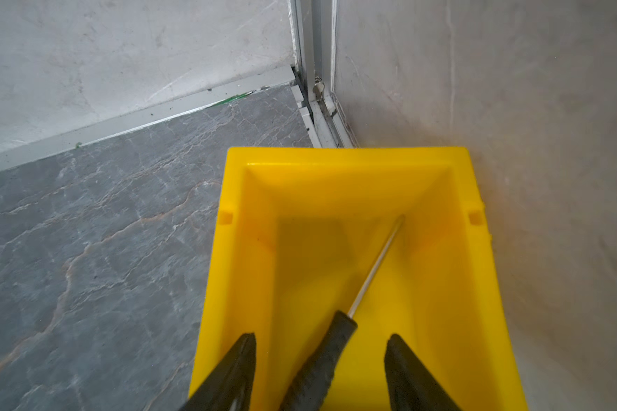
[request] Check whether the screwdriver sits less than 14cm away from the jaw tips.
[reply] yes
